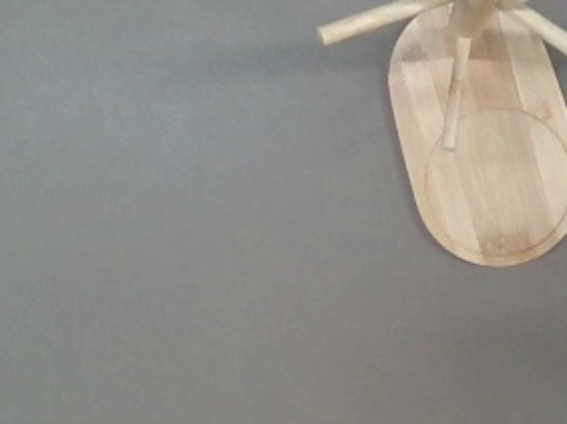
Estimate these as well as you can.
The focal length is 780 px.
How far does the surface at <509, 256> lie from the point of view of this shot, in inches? Roughly 24.2 inches
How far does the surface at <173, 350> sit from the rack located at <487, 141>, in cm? Roughly 31.2 centimetres
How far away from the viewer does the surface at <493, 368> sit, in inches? Roughly 24.9 inches
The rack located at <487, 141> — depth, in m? Roughly 0.608 metres
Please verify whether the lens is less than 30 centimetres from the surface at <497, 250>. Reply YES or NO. NO
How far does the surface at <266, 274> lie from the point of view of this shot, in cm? Roughly 65.6 centimetres
